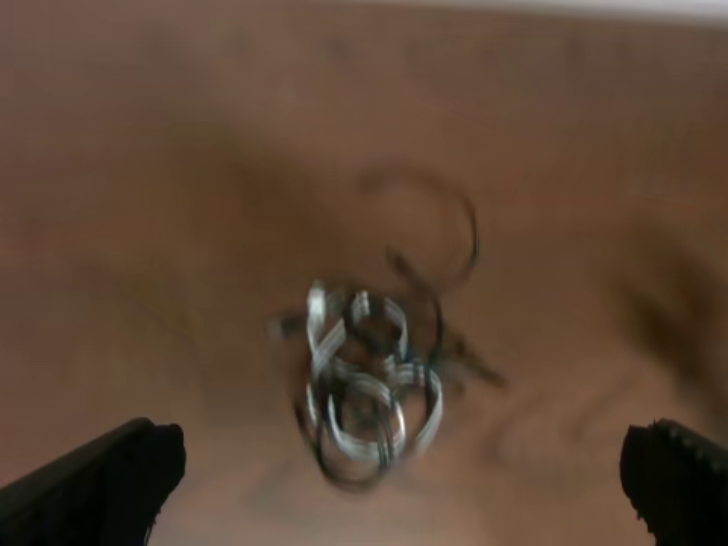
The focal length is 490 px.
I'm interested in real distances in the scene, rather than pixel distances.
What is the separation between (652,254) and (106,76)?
24.94 inches

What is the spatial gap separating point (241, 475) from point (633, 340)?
0.421m

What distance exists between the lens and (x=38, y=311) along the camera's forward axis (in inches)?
17.09

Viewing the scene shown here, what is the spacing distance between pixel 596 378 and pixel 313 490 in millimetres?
306

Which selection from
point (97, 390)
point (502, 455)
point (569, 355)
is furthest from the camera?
point (569, 355)

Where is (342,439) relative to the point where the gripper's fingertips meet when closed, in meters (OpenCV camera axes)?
(-0.026, 0.113, 0.342)

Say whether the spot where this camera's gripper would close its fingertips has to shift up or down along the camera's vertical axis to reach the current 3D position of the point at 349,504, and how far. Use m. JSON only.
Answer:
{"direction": "down", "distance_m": 0.163}

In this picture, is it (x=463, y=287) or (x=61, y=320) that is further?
(x=463, y=287)

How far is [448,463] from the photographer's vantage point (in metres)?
0.445

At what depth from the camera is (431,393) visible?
464 millimetres

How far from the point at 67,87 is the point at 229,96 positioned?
0.152 metres

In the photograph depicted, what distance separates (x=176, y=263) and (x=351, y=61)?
30.8 cm

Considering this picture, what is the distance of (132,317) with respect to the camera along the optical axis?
44.4 cm

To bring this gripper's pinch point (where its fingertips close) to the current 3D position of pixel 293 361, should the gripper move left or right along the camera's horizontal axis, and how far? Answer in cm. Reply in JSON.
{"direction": "left", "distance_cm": 7.0}

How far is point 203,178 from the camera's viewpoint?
0.500 meters

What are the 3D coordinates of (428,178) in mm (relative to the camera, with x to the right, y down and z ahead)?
(73, -105, 545)

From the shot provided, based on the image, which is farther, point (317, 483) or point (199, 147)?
point (199, 147)

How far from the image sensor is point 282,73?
55.9cm

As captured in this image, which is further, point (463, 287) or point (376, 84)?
point (376, 84)

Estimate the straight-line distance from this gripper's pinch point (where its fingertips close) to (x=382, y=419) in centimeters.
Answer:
36.6

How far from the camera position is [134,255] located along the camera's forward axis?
18.25 inches

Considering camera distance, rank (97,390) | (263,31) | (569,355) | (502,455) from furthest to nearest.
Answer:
(263,31) → (569,355) → (502,455) → (97,390)

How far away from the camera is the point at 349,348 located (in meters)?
0.465

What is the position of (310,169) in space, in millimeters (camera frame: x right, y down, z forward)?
(-55, -109, 524)

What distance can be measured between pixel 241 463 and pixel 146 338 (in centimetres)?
13.5

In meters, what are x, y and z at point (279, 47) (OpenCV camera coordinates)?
(-0.095, -0.257, 0.570)

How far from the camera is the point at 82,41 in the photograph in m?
0.528
